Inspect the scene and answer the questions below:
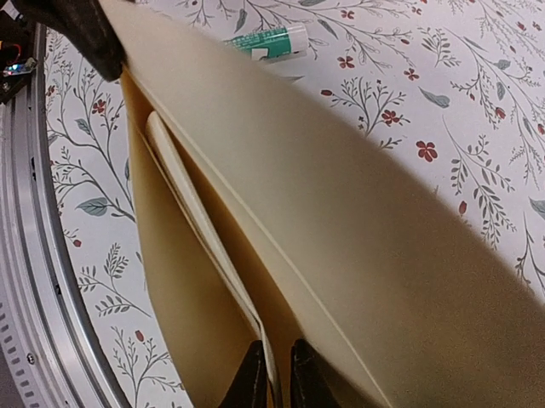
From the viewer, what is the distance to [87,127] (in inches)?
8.44

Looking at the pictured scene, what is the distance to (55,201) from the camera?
0.200 m

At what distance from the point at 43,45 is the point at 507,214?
53.2 cm

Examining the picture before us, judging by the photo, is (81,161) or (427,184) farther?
(81,161)

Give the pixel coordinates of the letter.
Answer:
(204, 217)

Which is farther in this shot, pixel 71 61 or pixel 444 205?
pixel 71 61

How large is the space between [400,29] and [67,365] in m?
0.405

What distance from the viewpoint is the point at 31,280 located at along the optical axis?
0.185 m

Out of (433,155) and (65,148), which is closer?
(433,155)

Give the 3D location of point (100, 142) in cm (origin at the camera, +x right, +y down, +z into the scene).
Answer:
(-14.4, -5.0, 20.9)

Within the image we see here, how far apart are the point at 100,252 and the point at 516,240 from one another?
1.019 ft

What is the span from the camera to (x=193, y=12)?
237mm

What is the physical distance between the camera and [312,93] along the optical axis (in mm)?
202

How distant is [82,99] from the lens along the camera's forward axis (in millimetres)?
224

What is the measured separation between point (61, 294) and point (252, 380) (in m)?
0.200

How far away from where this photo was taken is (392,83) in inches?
7.88

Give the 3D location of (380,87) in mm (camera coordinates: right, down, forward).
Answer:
(81, -87, 200)

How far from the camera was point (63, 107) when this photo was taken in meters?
0.224
